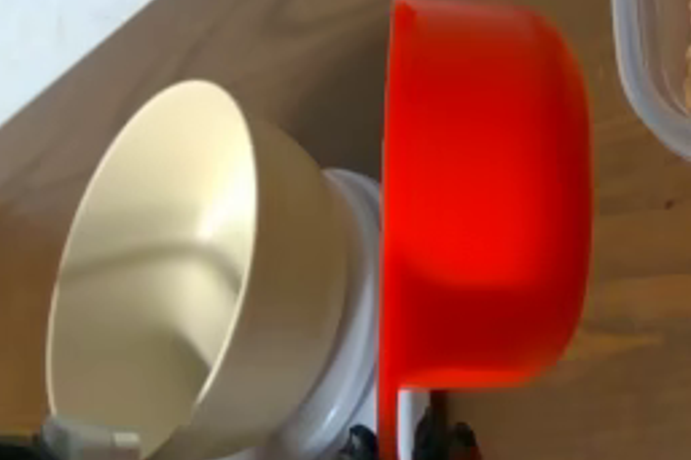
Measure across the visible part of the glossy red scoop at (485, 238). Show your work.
Real size ≈ 4.2 cm
Edges: (483, 385), (490, 5)
Size in pixels = sqrt((490 - 483)^2 + (385 - 5)^2) = 380 px
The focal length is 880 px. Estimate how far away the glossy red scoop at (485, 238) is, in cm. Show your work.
Distance from the camera = focal length * real size / size in pixels = 880 * 4.2 / 380 = 9.7 cm
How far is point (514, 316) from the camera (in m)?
0.09
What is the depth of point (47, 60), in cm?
80.6
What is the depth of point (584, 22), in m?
0.36
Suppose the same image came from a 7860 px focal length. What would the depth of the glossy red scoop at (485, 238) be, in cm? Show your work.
Distance from the camera = focal length * real size / size in pixels = 7860 * 4.2 / 380 = 86.9 cm
